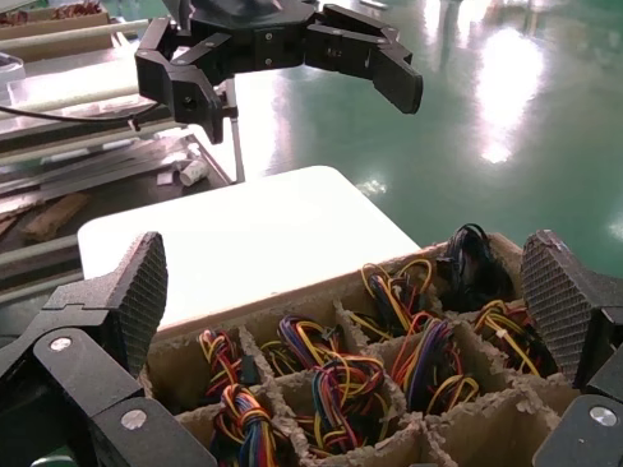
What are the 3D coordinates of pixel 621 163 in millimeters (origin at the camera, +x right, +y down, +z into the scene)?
(1424, -321, 2557)

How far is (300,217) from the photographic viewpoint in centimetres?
109.4

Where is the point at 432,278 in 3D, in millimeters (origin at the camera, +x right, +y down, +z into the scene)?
(117, 44, 545)

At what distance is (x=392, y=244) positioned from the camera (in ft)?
3.325

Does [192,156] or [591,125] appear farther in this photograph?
[591,125]

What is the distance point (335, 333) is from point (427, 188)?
2.004 metres

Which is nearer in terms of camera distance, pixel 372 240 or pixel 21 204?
pixel 372 240

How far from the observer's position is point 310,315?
534 millimetres

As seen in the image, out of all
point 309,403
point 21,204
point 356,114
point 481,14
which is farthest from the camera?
point 481,14

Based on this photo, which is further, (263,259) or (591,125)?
(591,125)

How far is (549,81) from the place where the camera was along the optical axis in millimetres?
3414

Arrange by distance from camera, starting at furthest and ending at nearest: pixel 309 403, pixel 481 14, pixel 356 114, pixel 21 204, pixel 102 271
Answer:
pixel 481 14
pixel 356 114
pixel 21 204
pixel 102 271
pixel 309 403

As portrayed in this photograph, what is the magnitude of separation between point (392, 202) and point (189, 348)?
194.2cm

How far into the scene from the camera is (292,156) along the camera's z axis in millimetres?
2736

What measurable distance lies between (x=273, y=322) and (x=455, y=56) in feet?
12.091

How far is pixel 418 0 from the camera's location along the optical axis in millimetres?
5045

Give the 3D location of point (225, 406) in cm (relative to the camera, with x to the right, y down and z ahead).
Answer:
(-6.3, 12.6, 41.0)

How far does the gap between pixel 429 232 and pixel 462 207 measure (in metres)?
0.238

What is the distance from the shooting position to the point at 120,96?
1.367 m

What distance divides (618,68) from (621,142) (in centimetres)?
111.2

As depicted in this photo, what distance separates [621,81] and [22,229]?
133.10 inches

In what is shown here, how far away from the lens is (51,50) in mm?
1795

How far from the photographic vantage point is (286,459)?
42.3 centimetres
